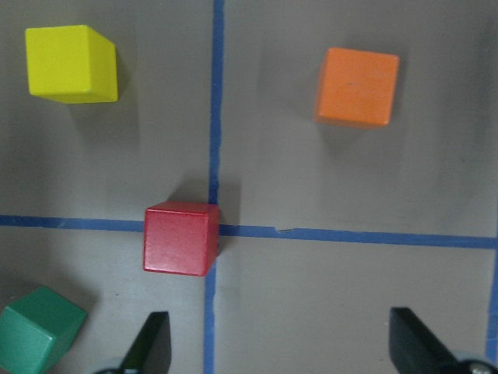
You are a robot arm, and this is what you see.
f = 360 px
up/down move to align with the red block located at (180, 230) (tool frame): 1.3 cm up.
the red block located at (180, 230) depth along approach from the gripper tips: 11.1 cm.
the red block located at (180, 230) left/right of gripper: Left.
